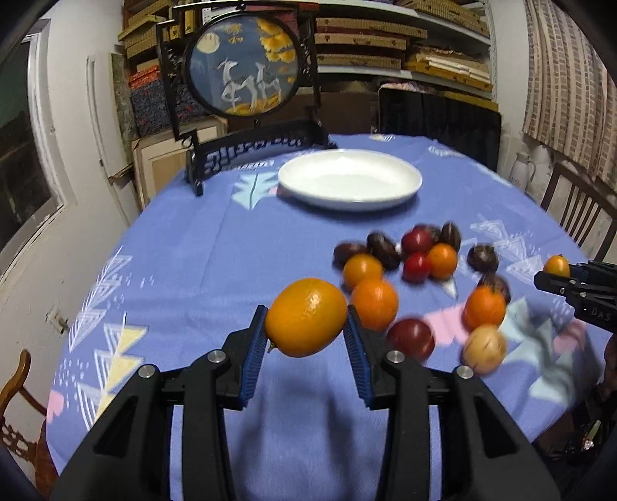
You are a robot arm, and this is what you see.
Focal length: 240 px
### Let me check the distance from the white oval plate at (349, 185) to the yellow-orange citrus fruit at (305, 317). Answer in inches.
14.2

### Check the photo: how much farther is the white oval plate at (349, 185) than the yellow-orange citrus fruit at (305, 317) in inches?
12.5

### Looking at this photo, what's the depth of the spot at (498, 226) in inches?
12.1

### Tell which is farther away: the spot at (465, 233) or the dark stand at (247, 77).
dark stand at (247, 77)

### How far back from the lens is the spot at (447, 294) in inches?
8.6

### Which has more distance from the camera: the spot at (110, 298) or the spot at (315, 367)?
spot at (110, 298)

